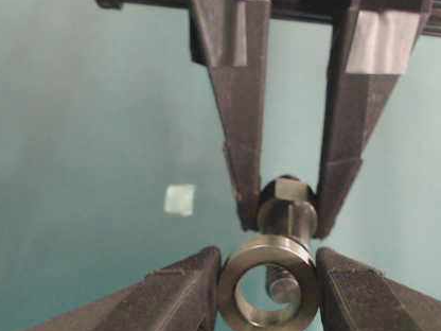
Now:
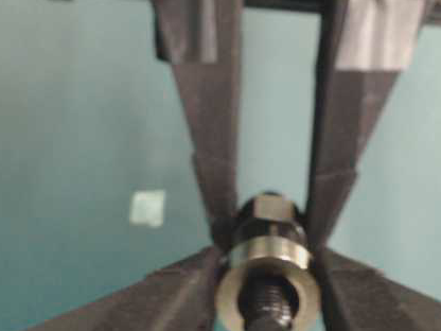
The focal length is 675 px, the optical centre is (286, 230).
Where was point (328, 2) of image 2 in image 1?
[339, 16]
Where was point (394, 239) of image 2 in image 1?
[397, 225]
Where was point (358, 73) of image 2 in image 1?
[364, 77]
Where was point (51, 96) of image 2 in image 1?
[99, 94]
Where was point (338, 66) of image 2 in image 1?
[348, 70]
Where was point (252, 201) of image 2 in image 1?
[273, 183]
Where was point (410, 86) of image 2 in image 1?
[414, 90]
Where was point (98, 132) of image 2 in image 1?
[139, 126]
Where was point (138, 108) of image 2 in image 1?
[174, 107]
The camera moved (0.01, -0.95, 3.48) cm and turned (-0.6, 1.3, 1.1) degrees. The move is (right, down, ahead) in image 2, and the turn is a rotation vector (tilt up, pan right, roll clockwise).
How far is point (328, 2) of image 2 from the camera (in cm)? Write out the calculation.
Match in image 1: (339, 16)
Lens distortion: small
Without the rotation = (339, 16) rotated by (0.6, -1.3, -1.1) degrees = (320, 8)
Parallax in x = 320 − 328 = -8 px, too small to triangulate
Depth by eye ≈ 14.9 cm
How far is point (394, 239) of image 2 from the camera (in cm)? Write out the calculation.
Match in image 1: (397, 225)
Lens distortion: small
Without the rotation = (397, 225) rotated by (0.6, -1.3, -1.1) degrees = (381, 216)
Parallax in y = 216 − 239 = -23 px
Pixels from centre = 216 − 230 = -14 px
Depth = (focal length × move down − pixels from centre × move ahead) / parallax = (675 × (-0.95) − (-14) × 3.48) / (-23) = (-641.25 − (-48.72)) / (-23) = -592.53 / (-23) = 25.8 cm
